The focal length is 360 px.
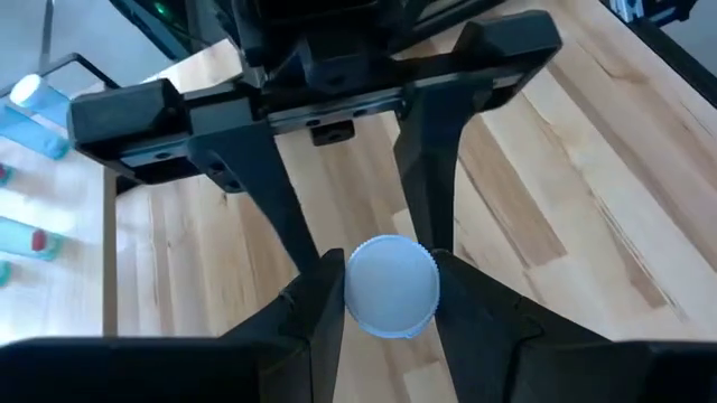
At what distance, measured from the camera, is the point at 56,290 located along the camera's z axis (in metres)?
0.267

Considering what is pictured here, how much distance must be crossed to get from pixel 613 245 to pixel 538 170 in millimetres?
92

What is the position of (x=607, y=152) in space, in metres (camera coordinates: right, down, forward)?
(0.234, -0.049, 0.341)

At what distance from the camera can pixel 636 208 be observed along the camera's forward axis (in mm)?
316

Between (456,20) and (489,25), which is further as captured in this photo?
(456,20)

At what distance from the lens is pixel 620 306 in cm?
29.2

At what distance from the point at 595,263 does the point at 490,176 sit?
12.0 cm

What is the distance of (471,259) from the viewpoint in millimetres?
339

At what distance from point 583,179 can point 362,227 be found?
21.7 cm

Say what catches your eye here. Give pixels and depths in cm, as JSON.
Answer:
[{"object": "white cap", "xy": [391, 286], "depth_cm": 9.5}]

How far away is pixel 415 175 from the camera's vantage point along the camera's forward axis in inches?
5.89

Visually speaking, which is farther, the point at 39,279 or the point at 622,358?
the point at 39,279

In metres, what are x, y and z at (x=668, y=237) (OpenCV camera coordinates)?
(0.258, 0.028, 0.301)

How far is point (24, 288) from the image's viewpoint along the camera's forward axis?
0.908ft

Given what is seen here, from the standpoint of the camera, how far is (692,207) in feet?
1.000

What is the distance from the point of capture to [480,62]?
145mm

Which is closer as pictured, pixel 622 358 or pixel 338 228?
pixel 622 358

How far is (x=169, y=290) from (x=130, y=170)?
313mm
